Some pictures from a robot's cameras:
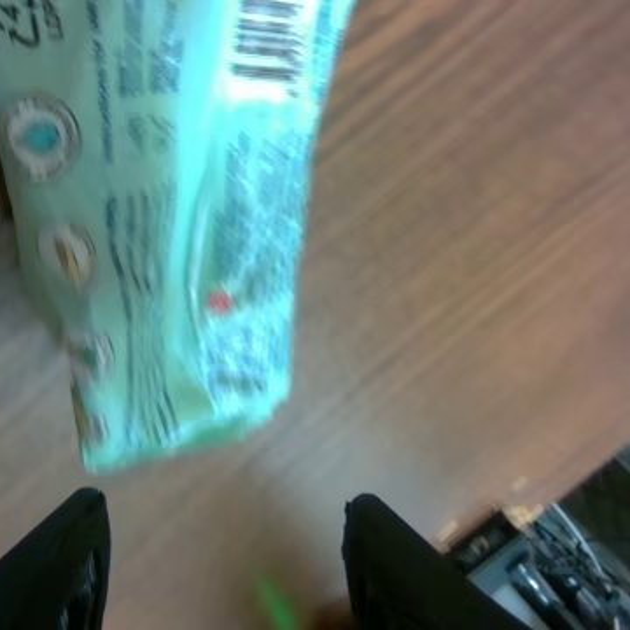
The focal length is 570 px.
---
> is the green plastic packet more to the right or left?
left
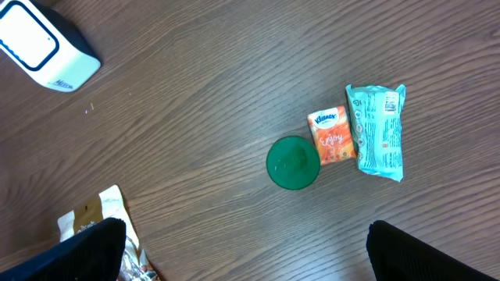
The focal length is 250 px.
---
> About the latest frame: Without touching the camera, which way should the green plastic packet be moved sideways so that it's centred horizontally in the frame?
left
